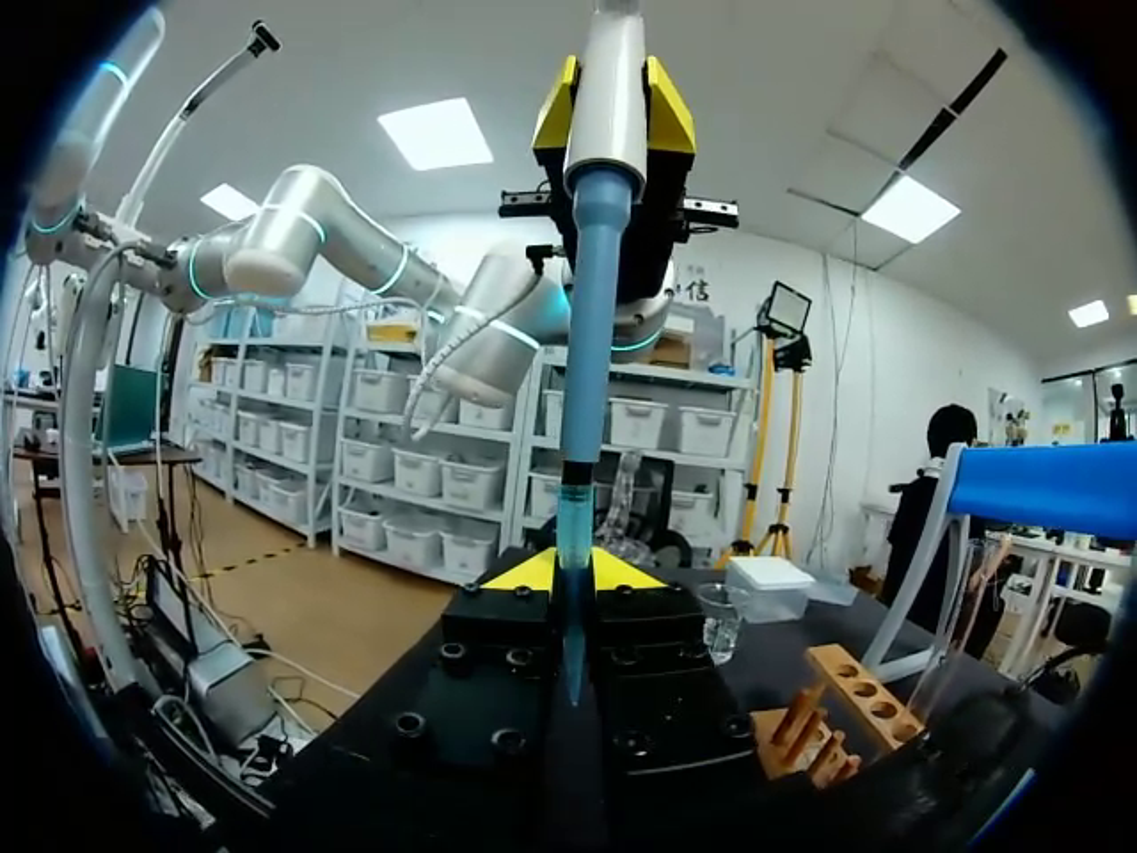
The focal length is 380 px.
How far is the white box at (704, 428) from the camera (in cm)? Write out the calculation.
Actual size ≈ 22.3 cm
Edge pixels: (702, 453), (707, 409)
Size in pixels = √((707 - 702)² + (453 - 409)²) = 44 px
Depth = focal length × actual size / size in pixels = 380 × 22.3 / 44 = 192.6 cm
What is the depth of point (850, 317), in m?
2.223
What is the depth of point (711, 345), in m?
2.309
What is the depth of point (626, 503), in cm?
155.1
